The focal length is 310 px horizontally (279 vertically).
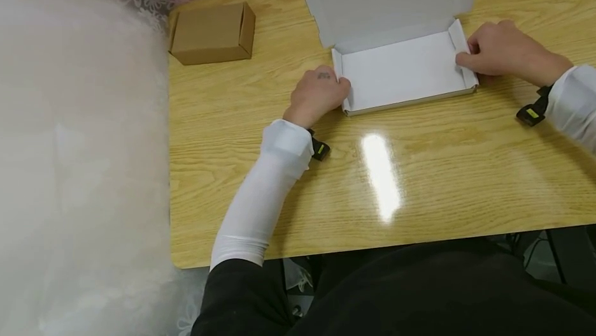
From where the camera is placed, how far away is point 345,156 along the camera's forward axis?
0.50 meters

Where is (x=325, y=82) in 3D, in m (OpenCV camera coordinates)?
(0.040, -0.139, 0.441)

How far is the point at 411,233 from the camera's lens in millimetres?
443

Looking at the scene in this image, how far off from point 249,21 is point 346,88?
26.1 cm

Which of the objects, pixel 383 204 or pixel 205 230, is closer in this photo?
pixel 383 204

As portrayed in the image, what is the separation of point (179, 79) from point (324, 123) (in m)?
0.33

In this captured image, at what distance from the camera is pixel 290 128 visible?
406mm

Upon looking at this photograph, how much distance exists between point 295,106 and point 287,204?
7.19 inches

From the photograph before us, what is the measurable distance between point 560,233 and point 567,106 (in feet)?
0.93

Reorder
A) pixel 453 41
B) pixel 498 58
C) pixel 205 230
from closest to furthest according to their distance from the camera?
1. pixel 498 58
2. pixel 453 41
3. pixel 205 230

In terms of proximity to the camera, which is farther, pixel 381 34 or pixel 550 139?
pixel 381 34

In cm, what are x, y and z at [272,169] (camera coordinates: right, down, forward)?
(-3.3, 0.2, 40.5)

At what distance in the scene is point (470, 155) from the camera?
43.6 centimetres

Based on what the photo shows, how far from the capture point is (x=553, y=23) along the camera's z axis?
0.43 metres

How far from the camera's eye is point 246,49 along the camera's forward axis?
0.58 metres

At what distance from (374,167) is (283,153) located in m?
0.16

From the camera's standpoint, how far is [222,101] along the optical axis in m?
0.59

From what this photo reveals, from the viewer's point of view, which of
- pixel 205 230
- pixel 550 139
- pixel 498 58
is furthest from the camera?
pixel 205 230

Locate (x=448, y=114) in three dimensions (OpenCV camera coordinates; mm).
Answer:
(235, -92, 456)

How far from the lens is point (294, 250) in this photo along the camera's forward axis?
0.49m

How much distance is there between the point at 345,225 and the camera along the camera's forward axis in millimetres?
476

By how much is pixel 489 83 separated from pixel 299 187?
346mm
